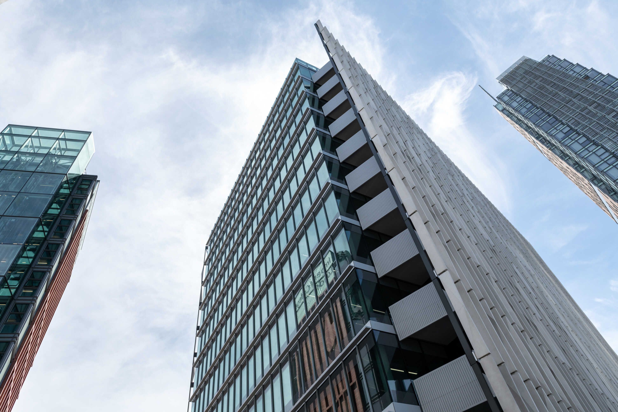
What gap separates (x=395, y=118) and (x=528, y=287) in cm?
1506

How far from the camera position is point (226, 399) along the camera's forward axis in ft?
98.5

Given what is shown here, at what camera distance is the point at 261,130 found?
148 ft

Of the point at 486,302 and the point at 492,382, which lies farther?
the point at 486,302

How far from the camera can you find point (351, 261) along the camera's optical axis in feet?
65.1

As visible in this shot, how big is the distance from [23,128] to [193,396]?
102ft

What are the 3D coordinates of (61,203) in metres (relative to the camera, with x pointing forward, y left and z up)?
(40.09, 23.29, 0.28)

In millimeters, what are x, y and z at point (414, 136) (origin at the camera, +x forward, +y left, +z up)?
(34156, -8456, 5535)

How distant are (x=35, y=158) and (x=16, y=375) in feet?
63.2

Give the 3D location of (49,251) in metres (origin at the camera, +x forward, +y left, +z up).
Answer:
(35.56, 21.65, -3.80)

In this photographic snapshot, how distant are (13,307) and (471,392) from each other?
31.5 m

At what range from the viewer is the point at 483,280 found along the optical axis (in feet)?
60.1

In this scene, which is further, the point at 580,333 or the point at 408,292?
the point at 580,333

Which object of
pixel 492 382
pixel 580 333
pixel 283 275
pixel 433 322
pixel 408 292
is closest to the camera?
pixel 492 382

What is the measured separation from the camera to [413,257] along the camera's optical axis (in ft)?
61.9

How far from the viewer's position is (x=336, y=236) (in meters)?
21.9

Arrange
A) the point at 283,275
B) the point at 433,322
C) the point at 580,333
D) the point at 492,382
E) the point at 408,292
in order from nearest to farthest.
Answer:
1. the point at 492,382
2. the point at 433,322
3. the point at 408,292
4. the point at 283,275
5. the point at 580,333

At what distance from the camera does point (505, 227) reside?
142ft

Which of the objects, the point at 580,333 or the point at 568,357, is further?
the point at 580,333

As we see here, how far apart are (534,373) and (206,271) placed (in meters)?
42.8

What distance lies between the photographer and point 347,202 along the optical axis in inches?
917

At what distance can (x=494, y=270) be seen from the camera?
2161 centimetres

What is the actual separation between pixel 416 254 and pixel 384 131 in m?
9.68
